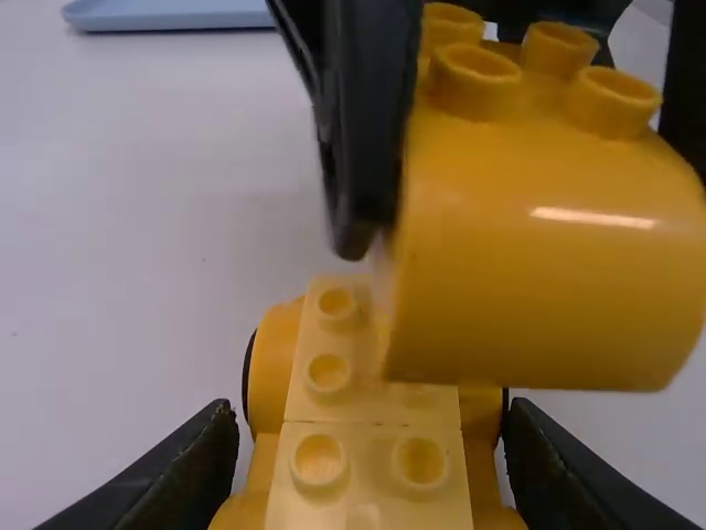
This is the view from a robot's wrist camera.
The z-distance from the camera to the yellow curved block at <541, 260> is 39 millimetres.
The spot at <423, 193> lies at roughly 38 millimetres from the camera.
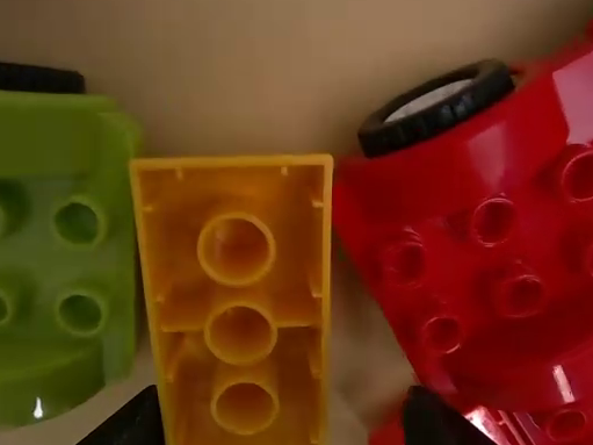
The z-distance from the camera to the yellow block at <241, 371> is 87 millimetres.
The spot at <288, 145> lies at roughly 96 millimetres from the camera.
